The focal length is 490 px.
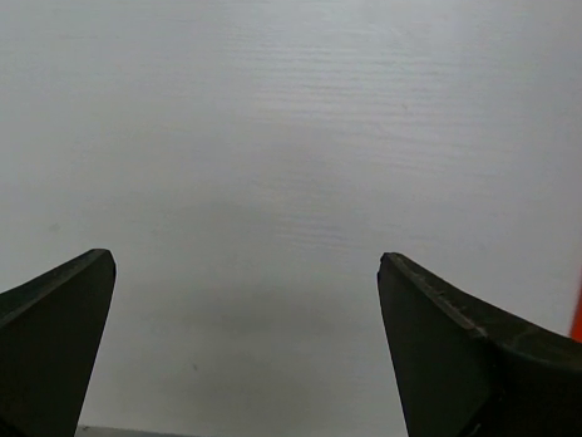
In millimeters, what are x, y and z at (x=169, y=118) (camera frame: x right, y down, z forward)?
(-71, -58, 283)

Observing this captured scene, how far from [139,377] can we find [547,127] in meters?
0.282

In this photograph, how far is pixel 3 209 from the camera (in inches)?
11.51

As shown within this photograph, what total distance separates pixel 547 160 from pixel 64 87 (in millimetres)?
281

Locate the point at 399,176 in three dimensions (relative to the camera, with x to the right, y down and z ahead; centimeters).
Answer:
(6.1, -2.4, 28.5)

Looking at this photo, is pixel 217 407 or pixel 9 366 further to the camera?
pixel 217 407

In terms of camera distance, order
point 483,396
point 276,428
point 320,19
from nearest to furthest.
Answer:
point 483,396 → point 320,19 → point 276,428

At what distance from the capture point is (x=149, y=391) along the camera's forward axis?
0.307m

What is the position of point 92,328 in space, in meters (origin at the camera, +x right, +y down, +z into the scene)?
(-0.053, 0.029, 0.130)

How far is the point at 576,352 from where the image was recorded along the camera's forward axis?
7.7 cm

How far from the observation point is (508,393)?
0.238 feet

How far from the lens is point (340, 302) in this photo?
29.6 centimetres

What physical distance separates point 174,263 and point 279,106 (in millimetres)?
112

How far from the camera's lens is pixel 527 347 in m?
0.078

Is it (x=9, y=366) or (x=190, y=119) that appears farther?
(x=190, y=119)

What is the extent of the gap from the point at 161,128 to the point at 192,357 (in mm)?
140

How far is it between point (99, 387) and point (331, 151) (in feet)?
0.678

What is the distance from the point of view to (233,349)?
30.2cm

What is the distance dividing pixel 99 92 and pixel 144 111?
2.9 cm

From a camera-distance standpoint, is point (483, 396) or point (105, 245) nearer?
point (483, 396)

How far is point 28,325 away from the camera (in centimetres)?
9.4

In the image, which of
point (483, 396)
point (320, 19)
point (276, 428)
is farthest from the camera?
point (276, 428)

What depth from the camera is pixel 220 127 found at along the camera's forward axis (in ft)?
0.928
